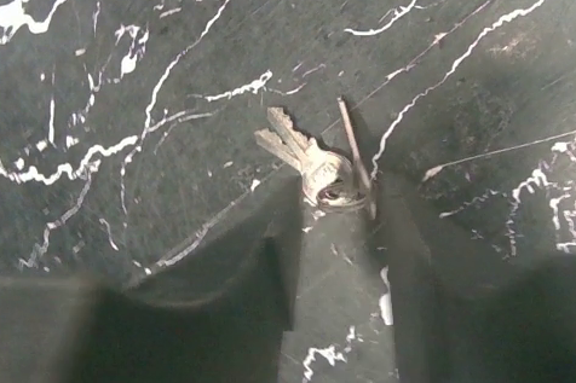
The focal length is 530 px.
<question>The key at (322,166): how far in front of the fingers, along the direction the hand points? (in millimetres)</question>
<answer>19 millimetres</answer>
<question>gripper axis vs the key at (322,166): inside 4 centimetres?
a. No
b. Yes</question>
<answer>b</answer>
